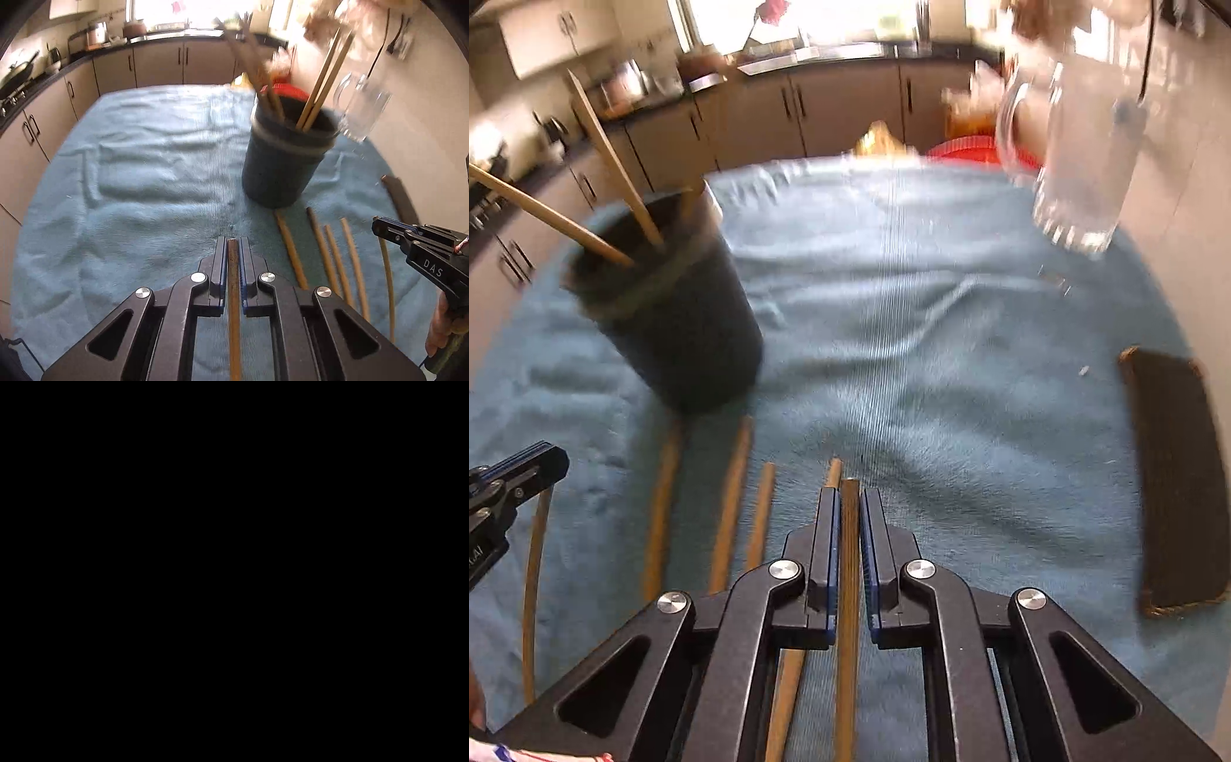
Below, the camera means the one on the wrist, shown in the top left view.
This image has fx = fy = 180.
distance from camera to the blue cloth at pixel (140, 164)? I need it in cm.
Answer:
The depth is 20.5cm.
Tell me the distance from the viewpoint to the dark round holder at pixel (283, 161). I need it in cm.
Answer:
Close to 14.4cm.
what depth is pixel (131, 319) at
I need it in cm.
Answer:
About 4.6cm from the camera.
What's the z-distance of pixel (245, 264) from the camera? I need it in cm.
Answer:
I'd estimate 8.9cm.
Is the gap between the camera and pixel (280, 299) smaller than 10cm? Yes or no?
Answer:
yes
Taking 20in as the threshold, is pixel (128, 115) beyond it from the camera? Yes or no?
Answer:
no
